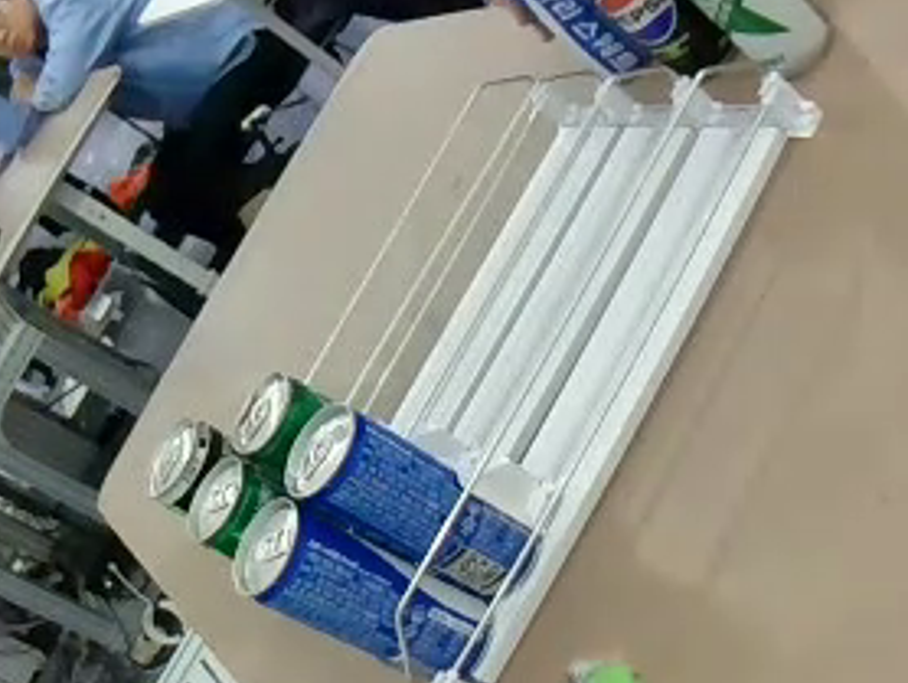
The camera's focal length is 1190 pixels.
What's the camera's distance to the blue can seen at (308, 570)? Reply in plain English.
The blue can seen at (308, 570) appears at a camera distance of 55.9 centimeters.
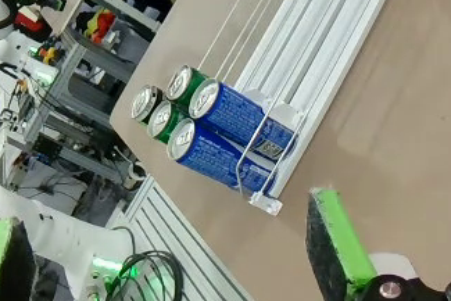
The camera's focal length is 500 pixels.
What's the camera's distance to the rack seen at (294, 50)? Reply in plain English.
The rack seen at (294, 50) appears at a camera distance of 72.0 centimeters.
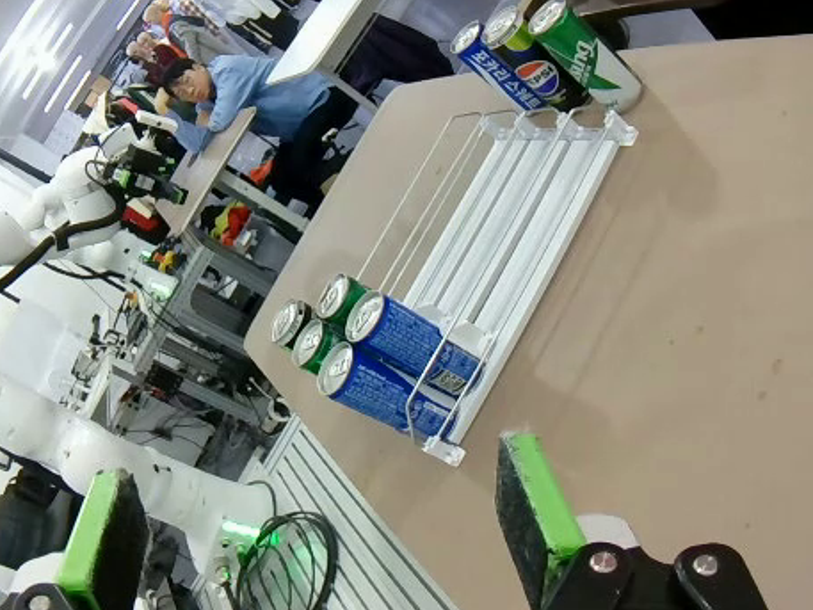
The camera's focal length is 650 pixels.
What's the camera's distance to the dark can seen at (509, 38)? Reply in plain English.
The dark can seen at (509, 38) appears at a camera distance of 64.6 centimeters.
